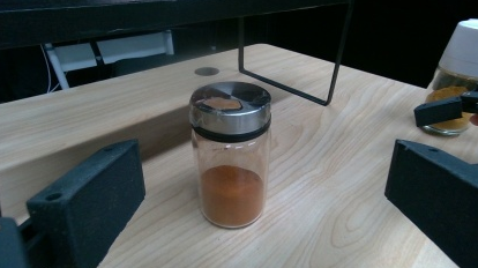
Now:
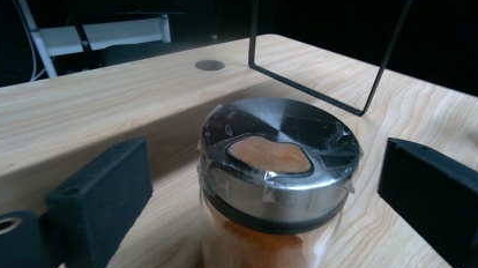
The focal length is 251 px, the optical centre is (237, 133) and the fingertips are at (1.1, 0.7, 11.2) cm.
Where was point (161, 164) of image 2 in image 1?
[168, 142]
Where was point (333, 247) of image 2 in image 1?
[288, 186]
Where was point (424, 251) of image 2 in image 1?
[350, 188]
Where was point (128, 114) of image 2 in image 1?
[142, 110]
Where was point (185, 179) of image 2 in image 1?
[186, 150]
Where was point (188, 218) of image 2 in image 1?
[188, 173]
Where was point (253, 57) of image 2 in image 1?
[242, 63]
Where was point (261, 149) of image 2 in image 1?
[218, 101]
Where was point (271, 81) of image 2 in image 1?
[257, 82]
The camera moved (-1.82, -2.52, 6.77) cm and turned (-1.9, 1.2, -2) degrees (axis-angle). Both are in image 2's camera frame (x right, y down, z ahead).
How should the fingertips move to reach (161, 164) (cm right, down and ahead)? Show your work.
Match in image 1: (168, 142)
Lens distortion: small
Corrected for the turn = (168, 142) rotated by (1.9, -1.2, 2) degrees = (162, 131)
Parallax in y = 131 - 164 = -33 px
Pixels from centre = 131 - 133 = -2 px
Depth = (focal length · move down - pixels from centre · move ahead) / parallax = (251 · (-2.52) - (-2) · 6.77) / (-33) = (-632.52 - (-13.54)) / (-33) = -618.98 / (-33) = 18.8 cm
Right of the camera = (x - centre x) · depth / focal length = (161 - 237) · 18.8 / 251 = -5.7 cm
Down from the camera = (y - centre y) · depth / focal length = (164 - 133) · 18.8 / 251 = 2.3 cm
Offset = (right, down, depth) - fingertips = (-5.7, 2.3, 18.8) - (1.1, 0.7, 11.2) = (-6.8, 1.6, 7.6) cm
Between the fingers? no
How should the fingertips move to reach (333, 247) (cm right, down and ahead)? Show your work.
Match in image 1: (288, 186)
Lens distortion: small
Corrected for the turn = (288, 186) rotated by (1.9, -1.2, 2) degrees = (281, 179)
Parallax in y = 179 - 247 = -68 px
Pixels from centre = 179 - 133 = 46 px
Depth = (focal length · move down - pixels from centre · move ahead) / parallax = (251 · (-2.52) - 46 · 6.77) / (-68) = (-632.52 - 311.42) / (-68) = -943.94 / (-68) = 13.9 cm
Right of the camera = (x - centre x) · depth / focal length = (333 - 237) · 13.9 / 251 = 5.3 cm
Down from the camera = (y - centre y) · depth / focal length = (247 - 133) · 13.9 / 251 = 6.3 cm
Offset = (right, down, depth) - fingertips = (5.3, 6.3, 13.9) - (1.1, 0.7, 11.2) = (4.2, 5.6, 2.7) cm
Between the fingers? no
